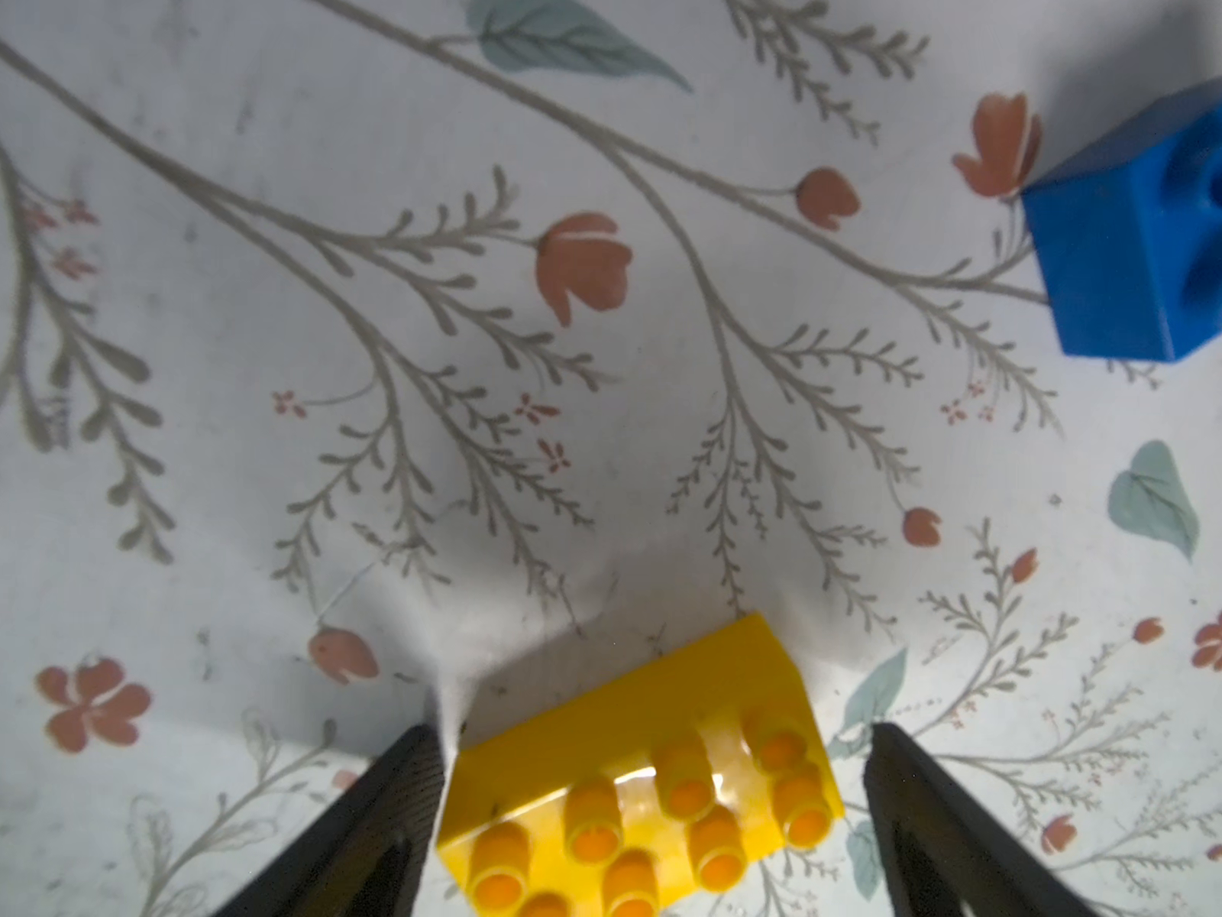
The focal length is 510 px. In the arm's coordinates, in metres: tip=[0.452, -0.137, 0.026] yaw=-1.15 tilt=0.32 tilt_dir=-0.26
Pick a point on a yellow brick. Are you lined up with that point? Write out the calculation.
Yellow brick: at (635, 782)
Going straight down, the gripper lands at: (649, 749)
Offset right in the image ≈ -0.005 m
Offset up in the image ≈ 0.004 m
Image right, in the arm's axes = (cos(yaw), sin(yaw)) = (cos(-1.15), sin(-1.15)) = (0.408, -0.913)
Image up, in the arm's axes = (-sin(yaw), cos(yaw)) = (0.913, 0.408)
Move = offset right × image right + offset up × image up = -0.005 × (0.408, -0.913) + 0.004 × (0.913, 0.408) = (0.002, 0.006) m
Target = tip + move = (0.452, -0.137) + (0.002, 0.006) = (0.454, -0.131) m
Length of the move = √(0.002² + 0.006²) = 0.006 m
Lined up (within 0.02 m)? 0.006 < 0.02, so yes
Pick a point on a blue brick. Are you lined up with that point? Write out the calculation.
Blue brick: at (1155, 261)
Going straight down, the gripper lands at: (649, 749)
Offset right in the image ≈ 0.076 m
Offset up in the image ≈ 0.080 m
Image right, in the arm's axes = (cos(yaw), sin(yaw)) = (cos(-1.15), sin(-1.15)) = (0.408, -0.913)
Image up, in the arm's axes = (-sin(yaw), cos(yaw)) = (0.913, 0.408)
Move = offset right × image right + offset up × image up = 0.076 × (0.408, -0.913) + 0.080 × (0.913, 0.408) = (0.104, -0.037) m
Target = tip + move = (0.452, -0.137) + (0.104, -0.037) = (0.556, -0.174) m
Length of the move = √(0.104² + (-0.037)²) = 0.110 m
Lined up (within 0.02 m)? 0.110 ≥ 0.02, so no
